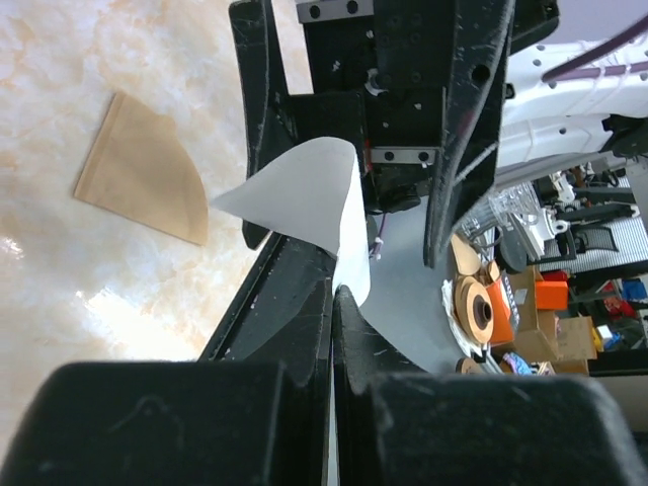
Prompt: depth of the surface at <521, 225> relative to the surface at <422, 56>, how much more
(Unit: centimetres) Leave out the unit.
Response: 112.3

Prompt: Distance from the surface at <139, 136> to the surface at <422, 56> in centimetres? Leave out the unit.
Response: 27.7

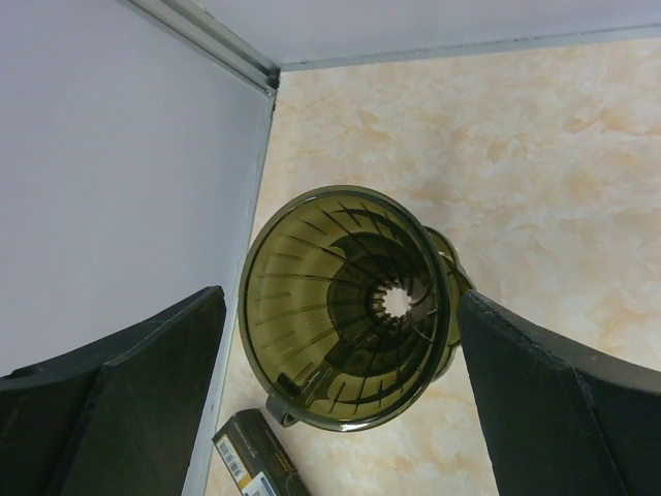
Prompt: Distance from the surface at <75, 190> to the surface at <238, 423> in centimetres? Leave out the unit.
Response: 27.3

